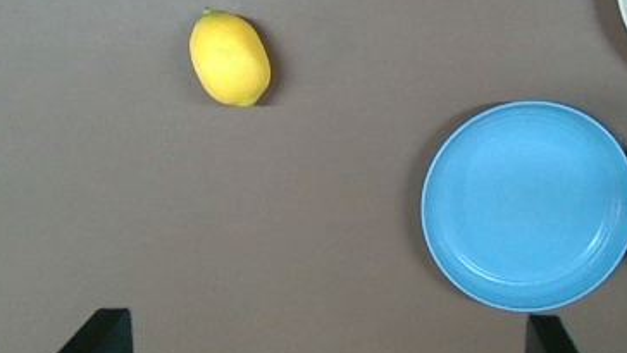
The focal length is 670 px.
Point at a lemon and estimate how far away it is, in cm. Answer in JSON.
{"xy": [231, 61], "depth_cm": 55.2}
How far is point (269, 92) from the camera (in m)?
0.626
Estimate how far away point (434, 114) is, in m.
0.626
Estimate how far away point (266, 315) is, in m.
0.650
